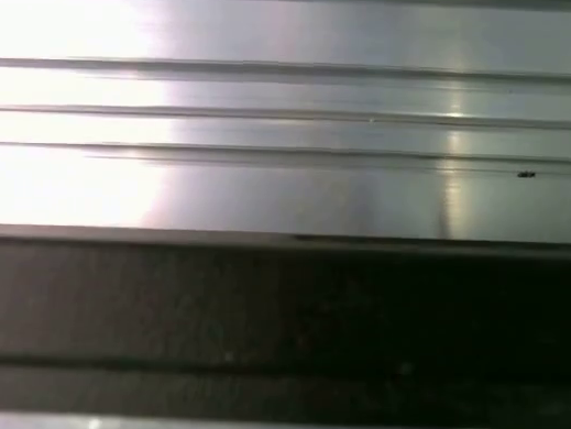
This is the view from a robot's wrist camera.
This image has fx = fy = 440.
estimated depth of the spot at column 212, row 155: 211 millimeters
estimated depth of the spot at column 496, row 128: 208 millimeters
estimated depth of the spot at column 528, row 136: 208 millimeters
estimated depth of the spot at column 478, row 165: 209 millimeters
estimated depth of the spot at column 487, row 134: 208 millimeters
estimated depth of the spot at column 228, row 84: 209 millimeters
